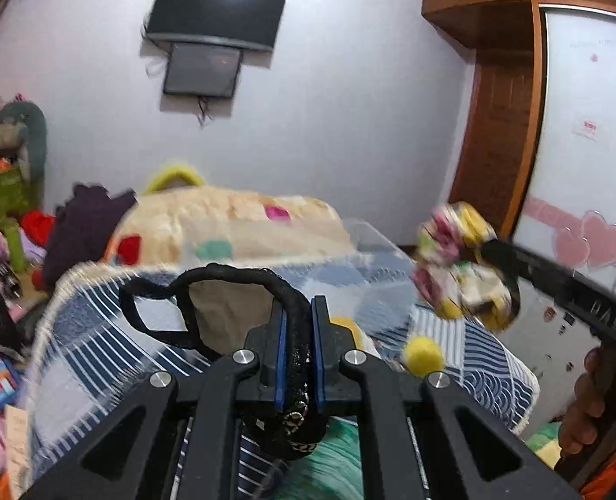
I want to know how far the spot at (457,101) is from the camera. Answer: I'd estimate 183.2 centimetres.
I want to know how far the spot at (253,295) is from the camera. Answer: I'd estimate 13.0 centimetres.
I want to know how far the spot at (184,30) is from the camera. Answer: I'd estimate 93.3 centimetres.
